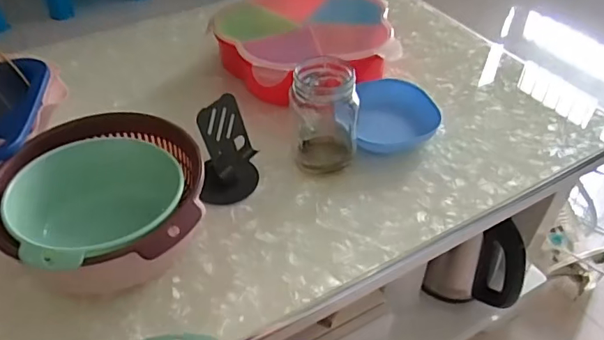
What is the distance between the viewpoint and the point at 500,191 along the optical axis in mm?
600

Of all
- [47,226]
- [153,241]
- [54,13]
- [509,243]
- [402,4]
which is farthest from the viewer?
[54,13]

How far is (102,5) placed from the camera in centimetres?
184.9

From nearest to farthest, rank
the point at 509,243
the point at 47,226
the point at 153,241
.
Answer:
the point at 153,241 < the point at 47,226 < the point at 509,243

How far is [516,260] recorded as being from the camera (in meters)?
0.732

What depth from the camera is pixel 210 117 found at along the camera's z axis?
53.0cm

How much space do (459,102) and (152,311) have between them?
1.629ft

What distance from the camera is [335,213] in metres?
0.580

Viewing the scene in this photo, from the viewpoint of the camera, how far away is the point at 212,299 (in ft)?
1.628

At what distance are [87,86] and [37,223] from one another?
29.8 centimetres

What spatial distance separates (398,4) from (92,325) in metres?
0.762

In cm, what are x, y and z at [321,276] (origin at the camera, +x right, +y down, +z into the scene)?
(2.0, 11.0, 51.6)

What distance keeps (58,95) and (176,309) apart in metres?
0.331

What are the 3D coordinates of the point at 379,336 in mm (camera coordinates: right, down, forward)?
(104, 224, 670)

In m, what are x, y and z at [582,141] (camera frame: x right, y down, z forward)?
(0.372, -0.037, 0.663)

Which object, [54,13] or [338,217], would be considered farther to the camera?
[54,13]

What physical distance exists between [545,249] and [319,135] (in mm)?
650

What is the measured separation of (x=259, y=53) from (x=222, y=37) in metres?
0.080

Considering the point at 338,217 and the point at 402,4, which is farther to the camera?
the point at 402,4

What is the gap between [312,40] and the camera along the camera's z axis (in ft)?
2.393

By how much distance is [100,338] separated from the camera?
1.554ft

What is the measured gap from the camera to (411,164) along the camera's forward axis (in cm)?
62.9

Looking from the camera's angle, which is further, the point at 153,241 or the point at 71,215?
the point at 71,215
